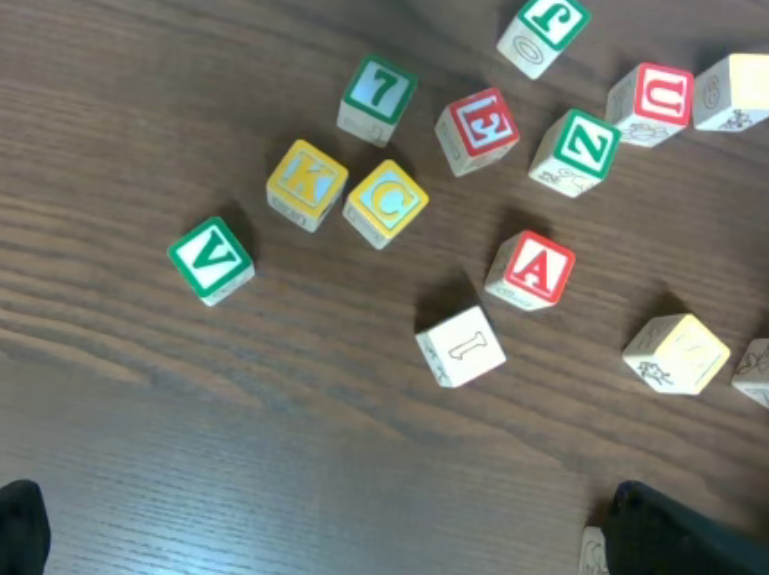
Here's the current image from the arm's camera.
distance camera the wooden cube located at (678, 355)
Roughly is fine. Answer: 29 cm.
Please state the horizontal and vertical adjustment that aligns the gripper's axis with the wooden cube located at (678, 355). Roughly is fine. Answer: 18 cm right, 7 cm down.
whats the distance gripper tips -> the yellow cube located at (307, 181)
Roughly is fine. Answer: 21 cm.
